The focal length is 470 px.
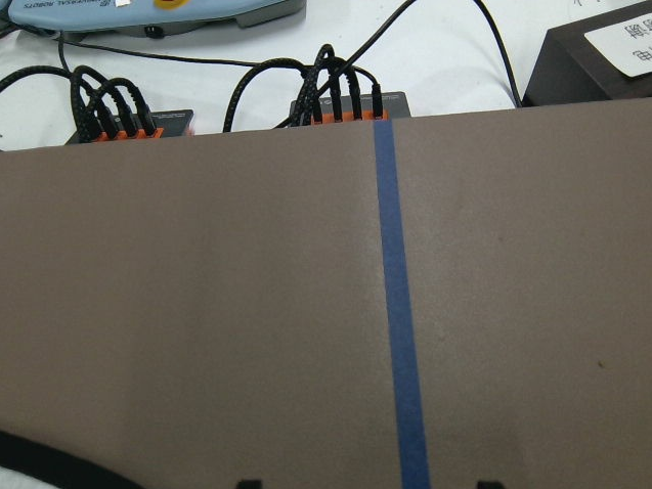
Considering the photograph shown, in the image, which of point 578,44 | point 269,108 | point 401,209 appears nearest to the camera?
point 401,209

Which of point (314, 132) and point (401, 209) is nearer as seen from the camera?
point (401, 209)

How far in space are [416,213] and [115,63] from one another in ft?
1.208

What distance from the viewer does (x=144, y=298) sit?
216 mm

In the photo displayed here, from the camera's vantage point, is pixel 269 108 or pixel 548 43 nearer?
pixel 548 43

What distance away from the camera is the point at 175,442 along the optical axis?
185mm

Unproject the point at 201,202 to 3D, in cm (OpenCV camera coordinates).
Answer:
(-6.3, -2.2, 24.0)

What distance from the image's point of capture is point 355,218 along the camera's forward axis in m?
0.228

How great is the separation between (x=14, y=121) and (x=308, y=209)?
0.348 meters

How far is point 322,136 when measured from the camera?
0.255m

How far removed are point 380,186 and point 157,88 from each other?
0.288 meters

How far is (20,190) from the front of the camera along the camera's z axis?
25.3cm

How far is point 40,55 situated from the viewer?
0.471 m

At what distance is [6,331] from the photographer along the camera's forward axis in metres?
0.213

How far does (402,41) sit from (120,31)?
0.889 feet

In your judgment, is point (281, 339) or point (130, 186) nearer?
point (281, 339)

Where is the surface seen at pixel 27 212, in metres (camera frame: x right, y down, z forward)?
(-0.155, -0.017, 0.246)

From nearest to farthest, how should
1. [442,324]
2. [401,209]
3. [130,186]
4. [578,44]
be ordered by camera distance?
1. [442,324]
2. [401,209]
3. [130,186]
4. [578,44]

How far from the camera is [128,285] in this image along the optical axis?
0.722ft

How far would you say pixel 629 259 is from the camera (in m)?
0.207

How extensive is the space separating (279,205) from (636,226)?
0.543ft

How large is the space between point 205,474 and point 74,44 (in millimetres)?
448

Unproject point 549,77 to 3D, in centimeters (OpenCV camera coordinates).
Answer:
(16.3, -12.2, 34.4)
